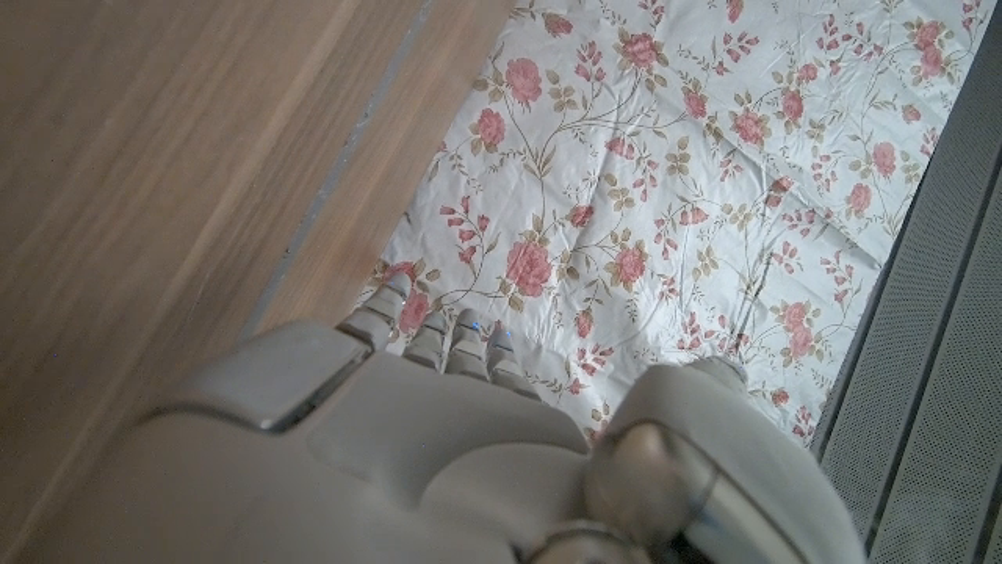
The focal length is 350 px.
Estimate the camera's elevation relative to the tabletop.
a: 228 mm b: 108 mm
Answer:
b: 108 mm
